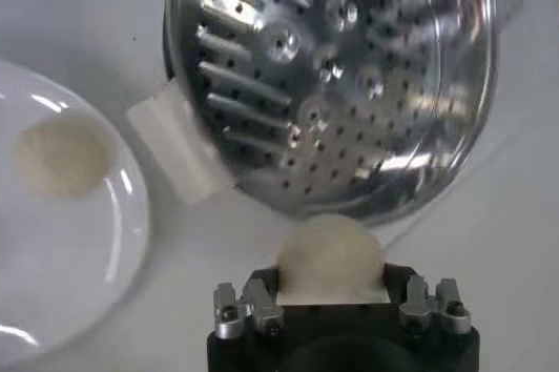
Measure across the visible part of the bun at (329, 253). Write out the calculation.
Physical size ≈ 5.4 cm
Endpoints: (329, 215), (329, 295)
Size in the image = 295 - 215 = 80 px
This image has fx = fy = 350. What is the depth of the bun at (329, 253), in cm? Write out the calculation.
Depth = focal length * physical size / size in the image = 350 * 5.4 / 80 = 23.6 cm
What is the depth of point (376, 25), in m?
0.361
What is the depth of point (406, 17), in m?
0.372
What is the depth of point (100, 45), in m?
0.380
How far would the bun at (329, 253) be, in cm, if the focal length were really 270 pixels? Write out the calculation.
Depth = focal length * physical size / size in the image = 270 * 5.4 / 80 = 18.2 cm
